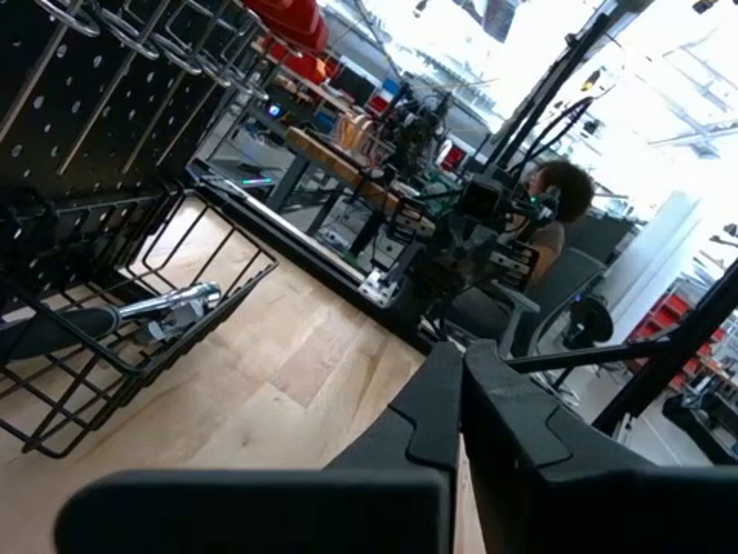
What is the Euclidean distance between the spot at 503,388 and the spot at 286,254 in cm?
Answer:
73cm
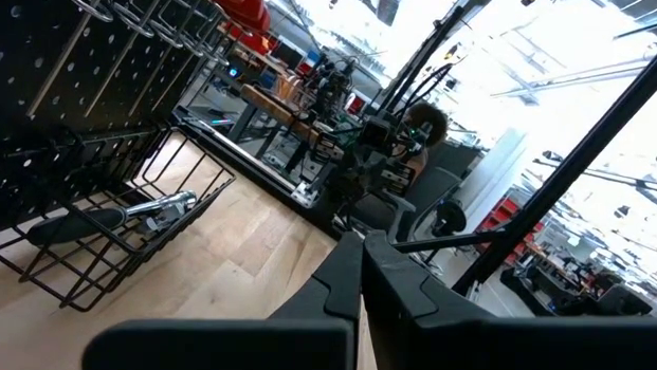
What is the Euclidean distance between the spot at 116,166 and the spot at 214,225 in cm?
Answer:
16cm
